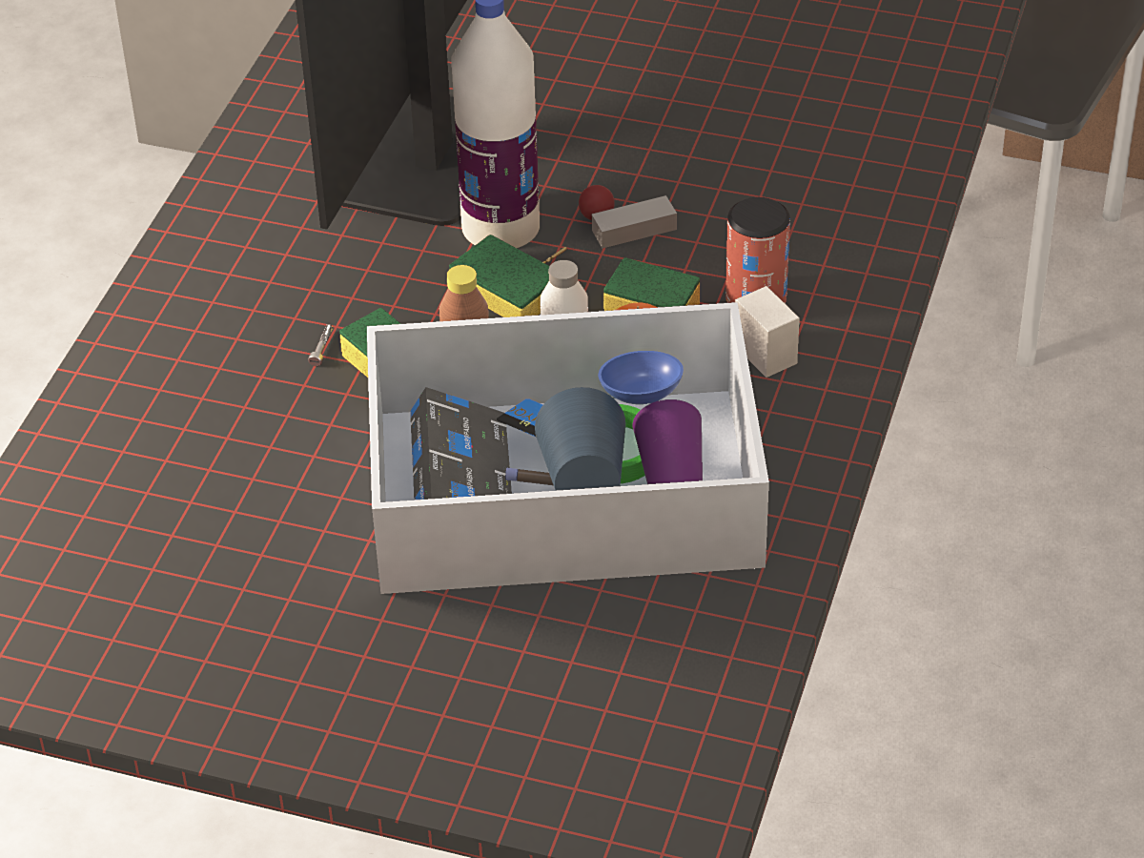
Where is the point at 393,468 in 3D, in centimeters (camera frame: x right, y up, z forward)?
(-18.3, -4.1, 281.2)

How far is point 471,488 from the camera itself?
2.713m

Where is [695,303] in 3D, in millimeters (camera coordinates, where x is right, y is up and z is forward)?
(134, 136, 2969)

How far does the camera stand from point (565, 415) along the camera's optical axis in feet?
8.866

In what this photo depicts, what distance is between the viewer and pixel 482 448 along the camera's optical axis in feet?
9.067

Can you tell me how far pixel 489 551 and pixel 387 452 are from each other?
0.730 ft

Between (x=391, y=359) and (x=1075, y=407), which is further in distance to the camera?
(x=1075, y=407)

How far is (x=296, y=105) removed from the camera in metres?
3.257

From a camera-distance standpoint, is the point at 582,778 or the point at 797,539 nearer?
the point at 582,778

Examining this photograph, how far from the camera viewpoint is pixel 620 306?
2.956 metres

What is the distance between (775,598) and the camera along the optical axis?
2.677m

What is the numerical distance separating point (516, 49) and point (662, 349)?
360 millimetres

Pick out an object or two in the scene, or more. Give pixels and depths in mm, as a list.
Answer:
- box (768, 331): 2856 mm
- sponge (506, 276): 2977 mm

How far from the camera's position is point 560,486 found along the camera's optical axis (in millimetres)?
2667

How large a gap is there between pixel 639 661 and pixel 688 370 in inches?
14.70

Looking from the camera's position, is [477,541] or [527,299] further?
[527,299]

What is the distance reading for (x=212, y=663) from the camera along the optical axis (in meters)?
2.632

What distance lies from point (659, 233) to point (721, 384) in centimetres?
26.8
